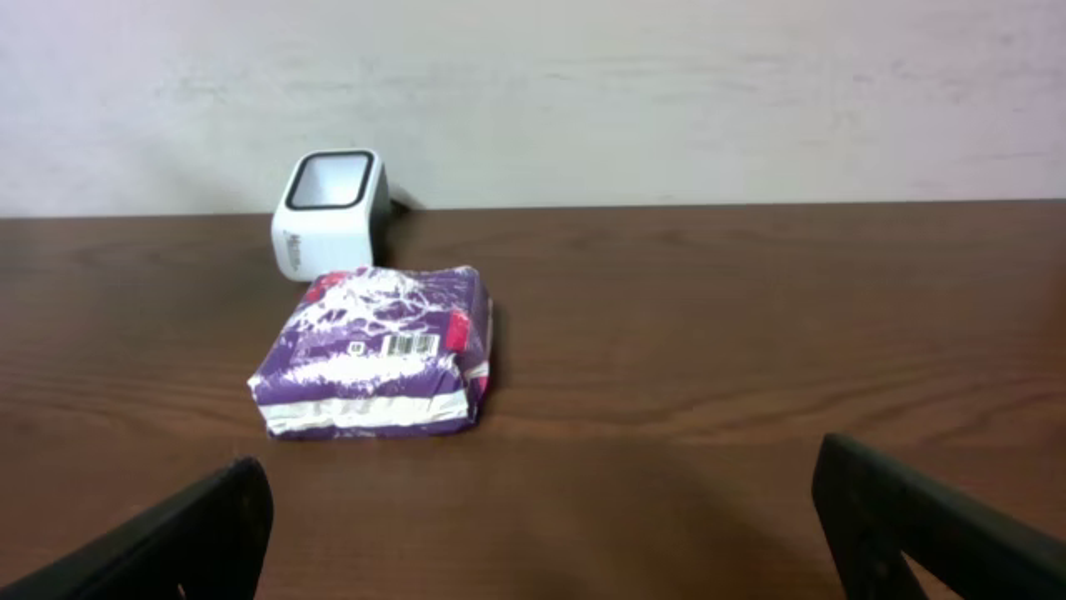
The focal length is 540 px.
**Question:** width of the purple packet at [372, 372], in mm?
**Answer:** Approximately 129 mm.

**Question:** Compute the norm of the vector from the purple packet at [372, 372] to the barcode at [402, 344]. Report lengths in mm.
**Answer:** Approximately 23 mm.

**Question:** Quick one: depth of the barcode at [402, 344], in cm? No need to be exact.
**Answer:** Approximately 31 cm.

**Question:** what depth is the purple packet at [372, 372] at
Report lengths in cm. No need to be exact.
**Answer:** Approximately 30 cm.

